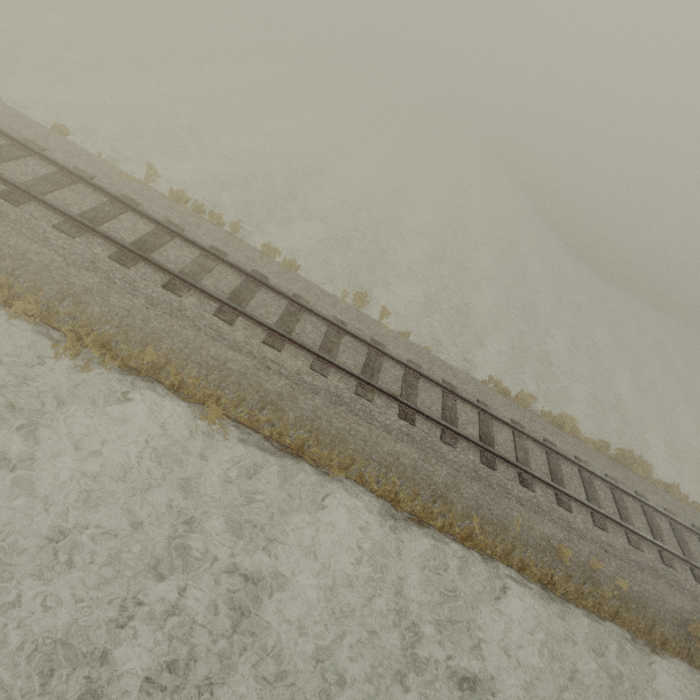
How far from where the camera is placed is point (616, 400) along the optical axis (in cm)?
2017

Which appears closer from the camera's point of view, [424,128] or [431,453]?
[431,453]

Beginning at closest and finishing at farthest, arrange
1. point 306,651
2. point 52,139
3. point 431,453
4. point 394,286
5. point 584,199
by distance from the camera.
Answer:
1. point 306,651
2. point 431,453
3. point 52,139
4. point 394,286
5. point 584,199

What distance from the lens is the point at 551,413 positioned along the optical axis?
48.0ft

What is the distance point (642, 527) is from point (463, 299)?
37.7ft

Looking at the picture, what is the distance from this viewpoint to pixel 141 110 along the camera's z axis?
53.6 feet

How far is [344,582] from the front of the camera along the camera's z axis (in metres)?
7.84

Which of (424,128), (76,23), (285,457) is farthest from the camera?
(424,128)

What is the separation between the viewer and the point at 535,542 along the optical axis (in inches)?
397

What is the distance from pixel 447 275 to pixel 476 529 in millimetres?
13696

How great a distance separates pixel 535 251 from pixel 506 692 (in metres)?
31.2

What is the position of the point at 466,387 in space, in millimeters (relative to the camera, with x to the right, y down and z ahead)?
(4054, 1304, 12810)

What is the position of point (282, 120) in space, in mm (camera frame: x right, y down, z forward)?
(-4411, -14947, 23657)

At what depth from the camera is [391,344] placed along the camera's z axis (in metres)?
12.3

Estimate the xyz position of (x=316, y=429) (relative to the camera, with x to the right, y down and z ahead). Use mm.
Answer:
(-816, 1929, 8989)

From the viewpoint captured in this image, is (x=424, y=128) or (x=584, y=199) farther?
(x=584, y=199)

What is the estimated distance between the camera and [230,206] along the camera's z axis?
572 inches

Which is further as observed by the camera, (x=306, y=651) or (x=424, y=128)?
(x=424, y=128)

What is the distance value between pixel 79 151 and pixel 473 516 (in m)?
15.6
